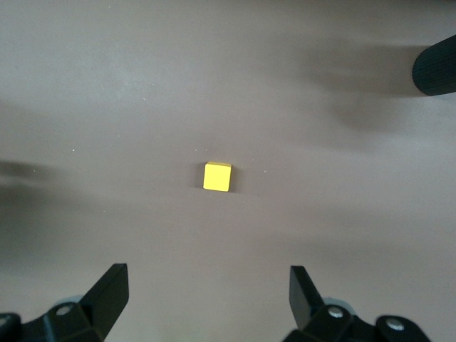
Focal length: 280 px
how far ahead of the gripper tips is the yellow block along its axis
(in millimeters) 380
Vertically, in the tool's frame, how far is it from the tool tip's line to the yellow block (millimeters)? up by 15
